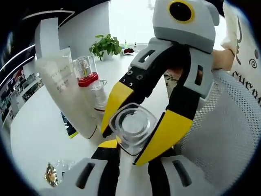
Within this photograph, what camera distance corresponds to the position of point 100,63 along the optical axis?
79.7 centimetres

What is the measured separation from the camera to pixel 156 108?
0.242 m

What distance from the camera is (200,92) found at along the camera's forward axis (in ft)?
0.166

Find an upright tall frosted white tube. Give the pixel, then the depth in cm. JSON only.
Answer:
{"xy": [67, 96], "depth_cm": 9.0}

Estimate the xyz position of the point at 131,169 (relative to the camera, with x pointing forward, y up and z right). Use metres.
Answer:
(0.115, -0.130, -0.002)

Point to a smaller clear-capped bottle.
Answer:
(99, 96)

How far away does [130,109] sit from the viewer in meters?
0.060

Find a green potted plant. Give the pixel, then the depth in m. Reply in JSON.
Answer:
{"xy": [107, 44], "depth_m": 0.766}

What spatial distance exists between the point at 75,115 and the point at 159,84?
12.98 inches

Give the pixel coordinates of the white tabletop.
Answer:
(37, 135)

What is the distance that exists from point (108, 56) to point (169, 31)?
94.3 cm

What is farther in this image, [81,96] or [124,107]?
[81,96]

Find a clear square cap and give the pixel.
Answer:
(132, 127)

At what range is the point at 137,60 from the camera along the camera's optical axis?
0.084m

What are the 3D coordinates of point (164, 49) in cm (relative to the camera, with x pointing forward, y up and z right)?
(8.2, 5.4, 3.6)

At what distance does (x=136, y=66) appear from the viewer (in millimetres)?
80

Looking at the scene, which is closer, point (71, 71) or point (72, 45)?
point (71, 71)

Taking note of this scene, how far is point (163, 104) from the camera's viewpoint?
0.254m

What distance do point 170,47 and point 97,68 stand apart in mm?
686

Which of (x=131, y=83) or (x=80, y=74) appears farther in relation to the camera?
(x=80, y=74)

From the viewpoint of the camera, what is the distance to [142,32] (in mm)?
1810

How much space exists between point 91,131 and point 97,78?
0.097 m
